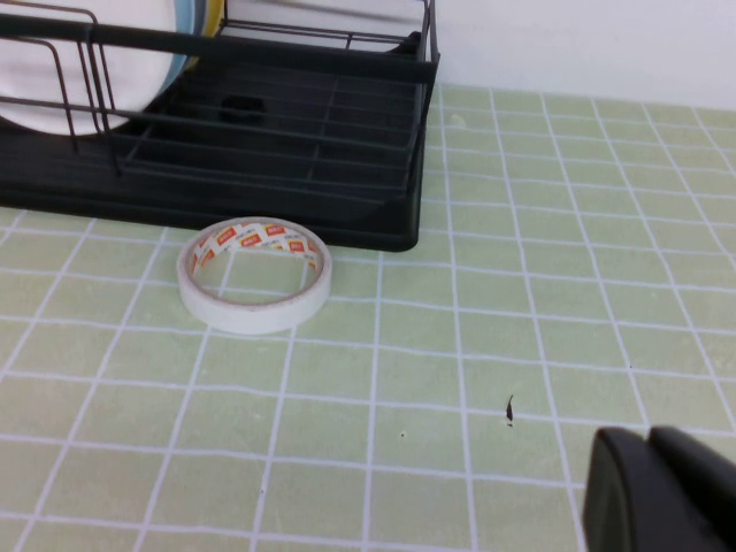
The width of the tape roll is 0.088 metres.
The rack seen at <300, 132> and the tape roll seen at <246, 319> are 0.198 metres apart.
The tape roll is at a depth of 0.394 metres.
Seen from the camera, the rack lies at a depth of 0.535 metres.
